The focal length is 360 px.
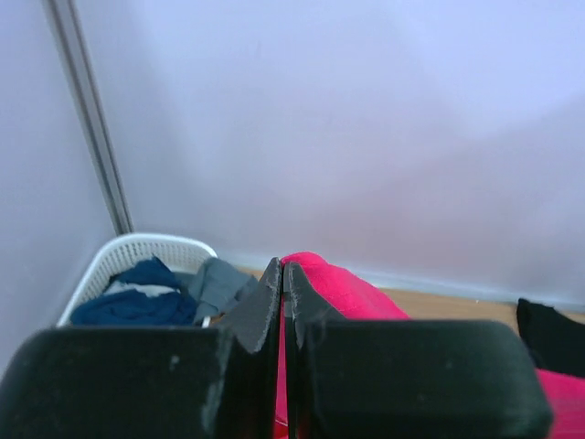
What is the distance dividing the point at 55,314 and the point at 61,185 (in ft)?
0.720

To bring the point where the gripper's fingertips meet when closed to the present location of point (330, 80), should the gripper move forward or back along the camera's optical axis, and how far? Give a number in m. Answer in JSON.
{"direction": "forward", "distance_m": 0.388}

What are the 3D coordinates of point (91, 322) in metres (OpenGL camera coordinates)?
(-0.319, -0.160, -0.563)

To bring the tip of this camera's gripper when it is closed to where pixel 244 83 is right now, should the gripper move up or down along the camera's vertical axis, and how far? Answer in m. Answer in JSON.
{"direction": "up", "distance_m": 0.230}

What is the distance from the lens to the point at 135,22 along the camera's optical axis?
19.64 inches

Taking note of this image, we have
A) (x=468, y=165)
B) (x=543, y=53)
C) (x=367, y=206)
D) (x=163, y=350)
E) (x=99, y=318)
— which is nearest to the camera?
(x=163, y=350)

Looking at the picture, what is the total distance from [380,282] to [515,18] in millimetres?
574

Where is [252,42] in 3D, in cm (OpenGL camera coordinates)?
(-5.8, 25.4, -50.7)

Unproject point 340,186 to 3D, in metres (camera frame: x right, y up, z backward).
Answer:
(0.089, 0.067, -0.679)

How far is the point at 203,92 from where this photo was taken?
0.566m

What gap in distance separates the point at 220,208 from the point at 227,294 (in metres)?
0.183

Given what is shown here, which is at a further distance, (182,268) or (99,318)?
(182,268)

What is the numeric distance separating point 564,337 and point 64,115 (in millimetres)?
1075

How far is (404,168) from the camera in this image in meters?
0.642

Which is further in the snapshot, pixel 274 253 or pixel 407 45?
pixel 274 253

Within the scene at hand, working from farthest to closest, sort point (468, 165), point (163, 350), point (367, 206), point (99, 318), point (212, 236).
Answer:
1. point (212, 236)
2. point (367, 206)
3. point (468, 165)
4. point (99, 318)
5. point (163, 350)

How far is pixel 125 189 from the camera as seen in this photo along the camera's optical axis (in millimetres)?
721

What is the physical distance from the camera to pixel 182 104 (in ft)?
1.910

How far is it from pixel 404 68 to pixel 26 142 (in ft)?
1.739

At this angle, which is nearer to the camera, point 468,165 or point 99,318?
point 99,318

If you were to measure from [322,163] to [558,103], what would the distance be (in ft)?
1.227

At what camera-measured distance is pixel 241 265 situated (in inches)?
33.23

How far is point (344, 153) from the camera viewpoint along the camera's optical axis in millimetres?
627

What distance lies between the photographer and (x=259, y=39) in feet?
1.653

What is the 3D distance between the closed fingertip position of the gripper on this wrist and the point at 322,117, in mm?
473

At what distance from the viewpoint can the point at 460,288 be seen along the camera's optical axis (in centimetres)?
87.4

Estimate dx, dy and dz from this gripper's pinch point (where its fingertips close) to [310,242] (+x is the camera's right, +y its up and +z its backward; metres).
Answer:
(0.041, -0.029, -0.651)
